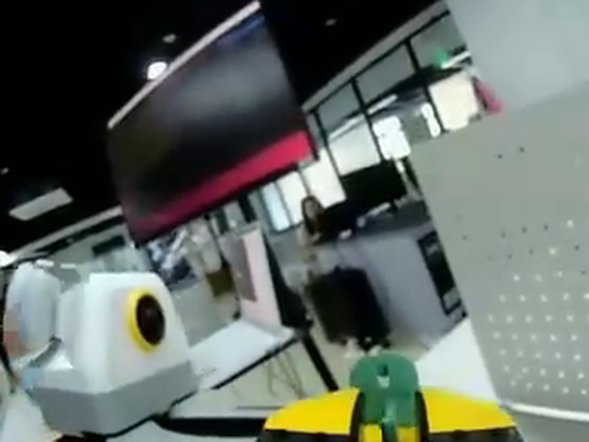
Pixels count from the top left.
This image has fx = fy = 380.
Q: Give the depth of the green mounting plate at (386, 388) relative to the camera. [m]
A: About 0.11 metres
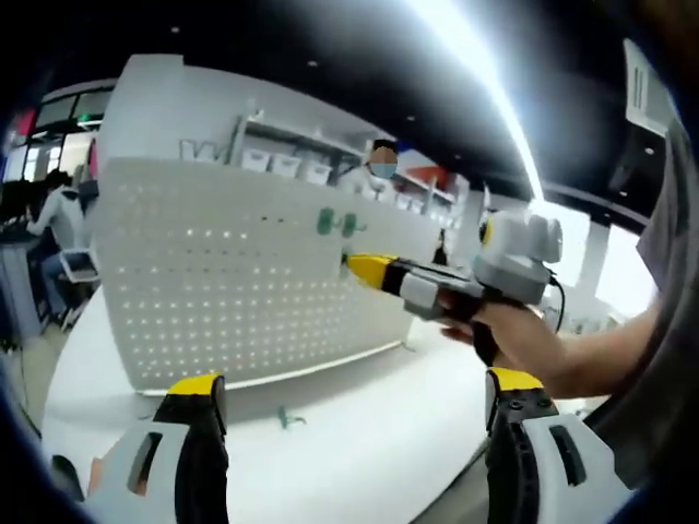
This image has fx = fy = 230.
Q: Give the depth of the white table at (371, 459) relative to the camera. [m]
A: About 0.27 metres
